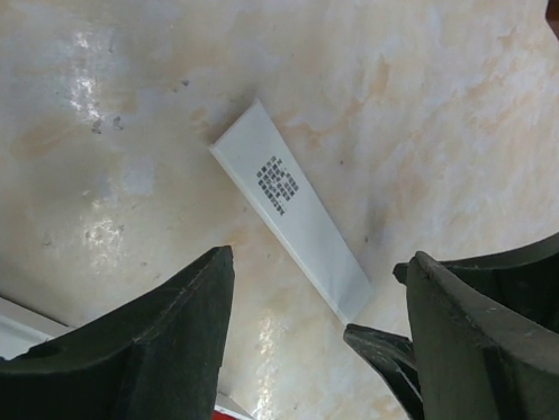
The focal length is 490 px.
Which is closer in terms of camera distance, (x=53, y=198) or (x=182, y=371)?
(x=182, y=371)

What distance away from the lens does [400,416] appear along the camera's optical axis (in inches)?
15.07

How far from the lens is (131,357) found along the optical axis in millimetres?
74

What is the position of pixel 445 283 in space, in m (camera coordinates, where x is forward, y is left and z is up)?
(0.110, -0.039, -0.017)

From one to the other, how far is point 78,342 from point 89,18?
0.352 feet

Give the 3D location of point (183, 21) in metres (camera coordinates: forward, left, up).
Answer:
(0.169, 0.033, 0.065)

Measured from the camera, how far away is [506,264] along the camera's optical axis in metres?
0.22

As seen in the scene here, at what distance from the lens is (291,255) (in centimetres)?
24.1

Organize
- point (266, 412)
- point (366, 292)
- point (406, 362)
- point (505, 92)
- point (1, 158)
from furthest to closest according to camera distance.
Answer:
point (505, 92) → point (366, 292) → point (266, 412) → point (406, 362) → point (1, 158)

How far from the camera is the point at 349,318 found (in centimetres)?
29.1

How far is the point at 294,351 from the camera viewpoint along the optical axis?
266 mm

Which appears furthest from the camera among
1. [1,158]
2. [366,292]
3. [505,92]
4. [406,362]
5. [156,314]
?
[505,92]

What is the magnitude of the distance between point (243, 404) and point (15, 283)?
5.35 inches

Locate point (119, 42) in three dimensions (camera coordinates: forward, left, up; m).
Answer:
(0.157, 0.051, 0.053)

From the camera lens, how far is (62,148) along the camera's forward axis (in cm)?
15.6

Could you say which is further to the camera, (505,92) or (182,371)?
(505,92)

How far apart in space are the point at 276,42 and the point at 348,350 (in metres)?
0.19

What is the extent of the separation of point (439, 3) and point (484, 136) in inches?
4.64

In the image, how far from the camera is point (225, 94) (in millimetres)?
189

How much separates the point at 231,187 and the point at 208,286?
3.57 inches

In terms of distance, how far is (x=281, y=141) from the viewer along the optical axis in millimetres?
215

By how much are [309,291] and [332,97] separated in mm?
101
